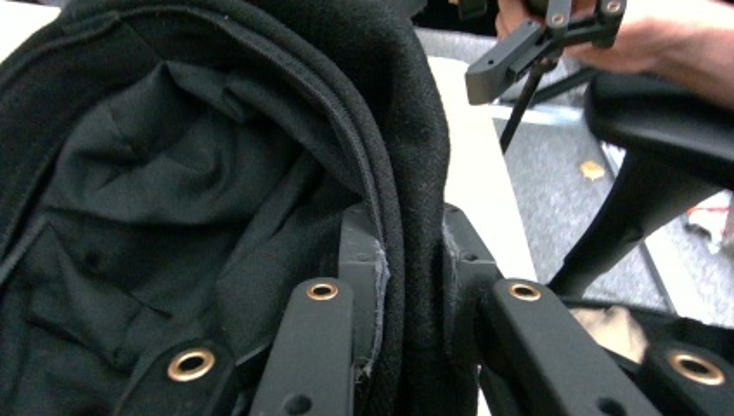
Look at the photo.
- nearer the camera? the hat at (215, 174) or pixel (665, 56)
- the hat at (215, 174)
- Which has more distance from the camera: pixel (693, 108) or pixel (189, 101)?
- pixel (693, 108)
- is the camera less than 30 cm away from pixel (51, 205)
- yes
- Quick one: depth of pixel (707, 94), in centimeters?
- 28 cm
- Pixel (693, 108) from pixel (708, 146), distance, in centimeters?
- 4 cm
